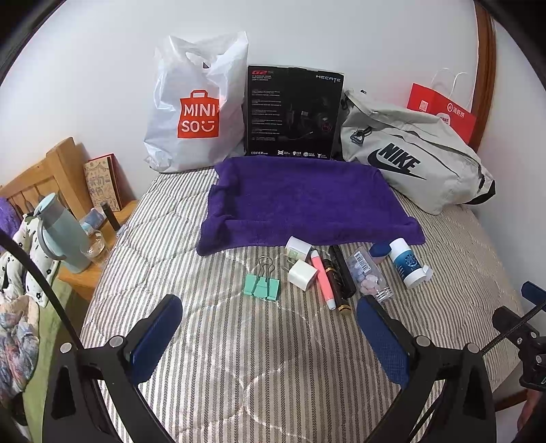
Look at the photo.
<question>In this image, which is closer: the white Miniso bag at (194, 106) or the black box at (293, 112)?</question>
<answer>The white Miniso bag, it seems.</answer>
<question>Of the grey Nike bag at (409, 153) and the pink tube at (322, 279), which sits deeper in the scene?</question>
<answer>Looks like the grey Nike bag.</answer>
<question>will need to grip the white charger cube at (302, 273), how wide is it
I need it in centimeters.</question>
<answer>Somewhere near 3.2 cm.</answer>
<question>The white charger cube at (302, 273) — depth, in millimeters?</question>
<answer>250 mm.</answer>
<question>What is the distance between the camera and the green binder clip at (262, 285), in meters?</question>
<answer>The camera is 0.251 m from the green binder clip at (262, 285).</answer>
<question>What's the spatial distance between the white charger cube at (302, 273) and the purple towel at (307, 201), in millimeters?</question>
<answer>That's roughly 169 mm.</answer>
